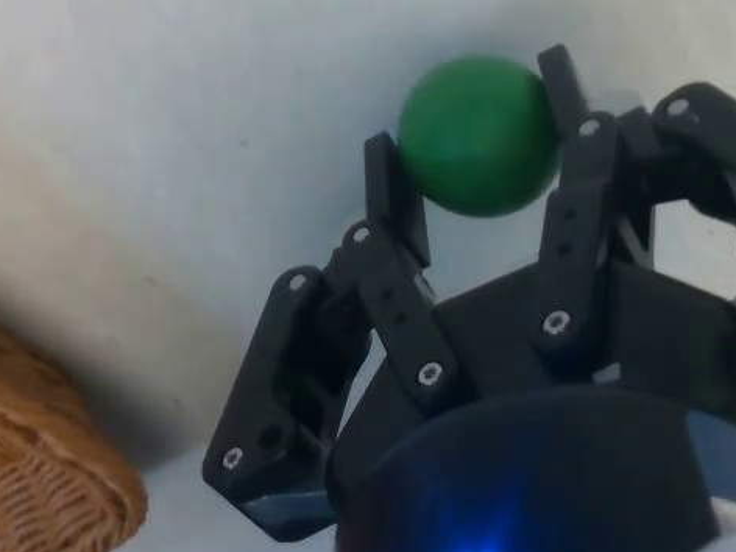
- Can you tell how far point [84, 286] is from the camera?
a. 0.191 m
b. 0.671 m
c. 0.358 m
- c. 0.358 m
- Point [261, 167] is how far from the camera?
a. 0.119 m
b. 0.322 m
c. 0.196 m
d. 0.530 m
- b. 0.322 m
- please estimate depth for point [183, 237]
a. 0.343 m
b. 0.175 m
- a. 0.343 m
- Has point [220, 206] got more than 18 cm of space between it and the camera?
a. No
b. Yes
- b. Yes
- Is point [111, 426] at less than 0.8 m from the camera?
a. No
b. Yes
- b. Yes
